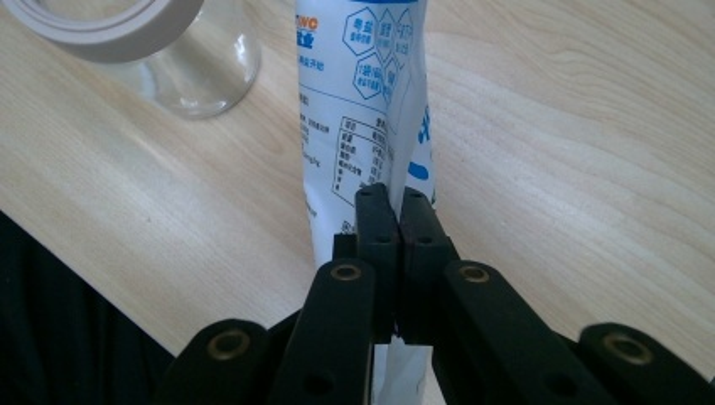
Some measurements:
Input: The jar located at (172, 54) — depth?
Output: 16 centimeters.
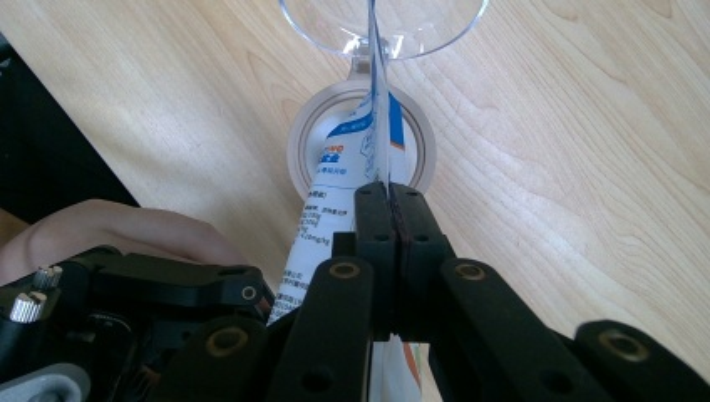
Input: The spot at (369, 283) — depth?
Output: 7 centimeters.
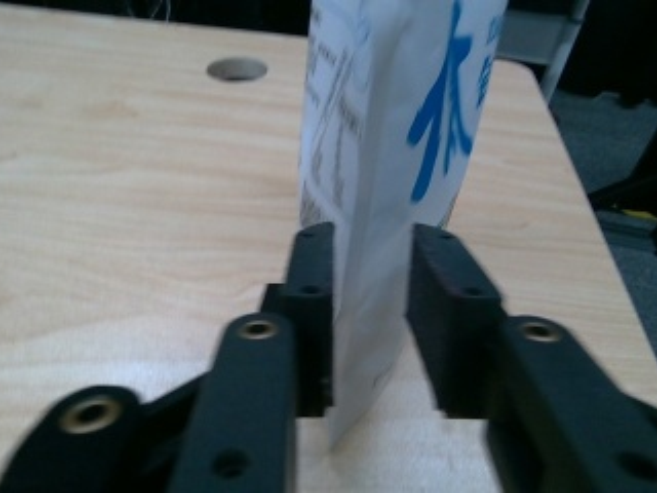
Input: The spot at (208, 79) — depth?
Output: 35 centimeters.
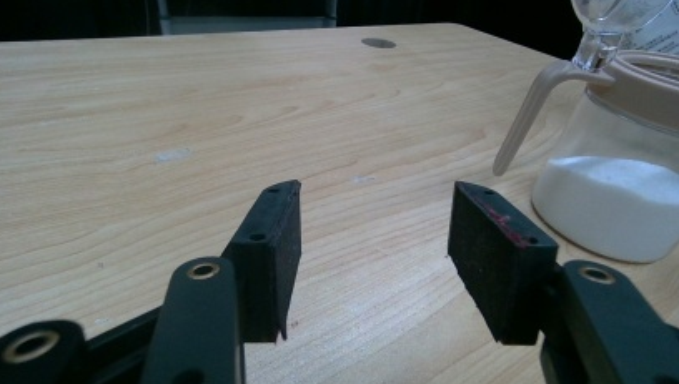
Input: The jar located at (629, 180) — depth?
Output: 18 centimeters.
